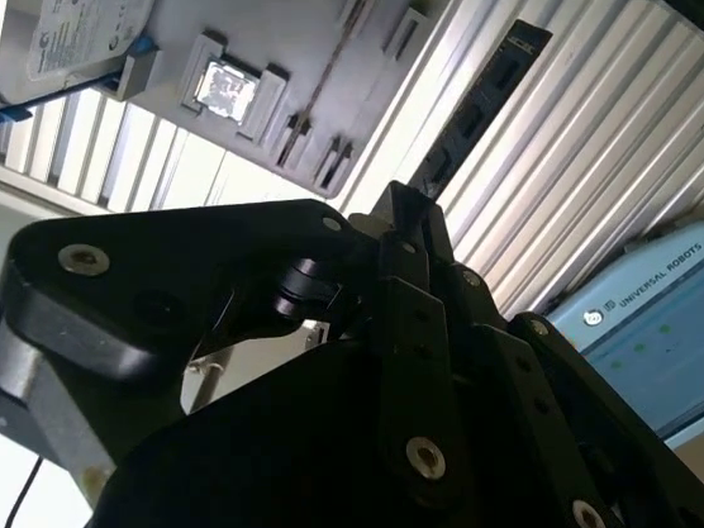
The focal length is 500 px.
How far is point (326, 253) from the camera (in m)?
0.104
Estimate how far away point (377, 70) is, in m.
0.353
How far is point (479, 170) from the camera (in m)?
0.401
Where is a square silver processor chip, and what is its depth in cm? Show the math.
Location: (224, 90)
Edges: (202, 79), (251, 103)
Apparent size = √((251 - 202)² + (103 - 79)²) = 55 px
Actual size ≈ 3.6 cm
Distance from the camera = focal length · actual size / apparent size = 500 · 3.6 / 55 = 32.7 cm
